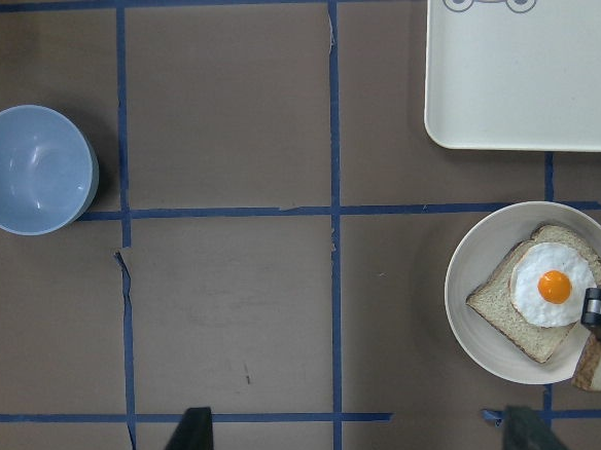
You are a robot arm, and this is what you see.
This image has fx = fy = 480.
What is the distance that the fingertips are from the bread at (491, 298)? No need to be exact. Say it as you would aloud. Forty centimetres.
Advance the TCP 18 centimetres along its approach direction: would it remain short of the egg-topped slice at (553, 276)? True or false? True.
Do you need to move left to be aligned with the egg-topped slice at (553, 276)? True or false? False.
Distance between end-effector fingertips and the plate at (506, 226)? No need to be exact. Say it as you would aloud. Forty-two centimetres.
